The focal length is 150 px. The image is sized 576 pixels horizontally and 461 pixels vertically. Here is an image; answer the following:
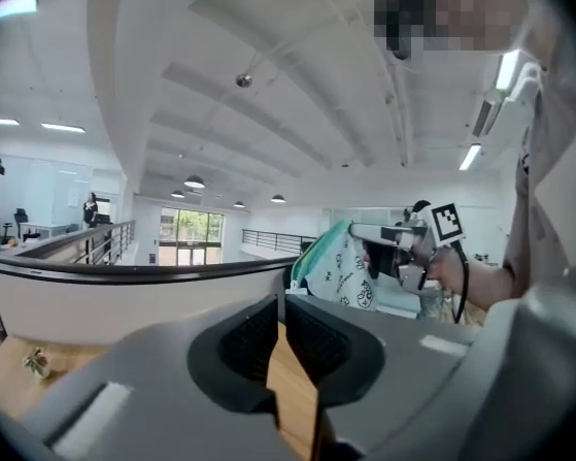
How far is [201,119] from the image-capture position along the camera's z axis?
9.628 feet

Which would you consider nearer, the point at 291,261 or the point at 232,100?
the point at 291,261

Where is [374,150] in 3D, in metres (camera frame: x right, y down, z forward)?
(2.553, -2.318, 3.878)

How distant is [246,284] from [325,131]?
4067mm

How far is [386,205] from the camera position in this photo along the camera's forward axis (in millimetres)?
4611

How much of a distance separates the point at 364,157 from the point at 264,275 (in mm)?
4895

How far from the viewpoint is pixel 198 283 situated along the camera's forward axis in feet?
1.894

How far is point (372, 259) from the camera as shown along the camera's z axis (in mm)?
261

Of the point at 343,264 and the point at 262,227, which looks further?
the point at 262,227

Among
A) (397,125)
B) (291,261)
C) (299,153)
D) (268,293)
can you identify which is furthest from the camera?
(299,153)

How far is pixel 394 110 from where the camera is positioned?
77.64 inches

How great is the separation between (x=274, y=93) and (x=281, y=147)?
2.115 m

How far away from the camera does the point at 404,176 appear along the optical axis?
4161 mm

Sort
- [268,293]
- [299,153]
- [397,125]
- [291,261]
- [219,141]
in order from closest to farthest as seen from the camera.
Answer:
[268,293], [291,261], [397,125], [219,141], [299,153]

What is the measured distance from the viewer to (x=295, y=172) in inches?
243.96

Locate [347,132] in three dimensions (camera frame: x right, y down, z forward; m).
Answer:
(1.462, -2.344, 3.211)

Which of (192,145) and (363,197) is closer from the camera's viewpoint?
(192,145)

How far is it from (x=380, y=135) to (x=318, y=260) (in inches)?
173.13

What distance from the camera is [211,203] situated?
6477 mm

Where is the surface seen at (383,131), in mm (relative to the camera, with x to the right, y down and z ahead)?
(2312, -2324, 2961)

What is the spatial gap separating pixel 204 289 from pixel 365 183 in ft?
18.722

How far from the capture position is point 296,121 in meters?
3.181

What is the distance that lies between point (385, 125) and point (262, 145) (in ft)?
11.316
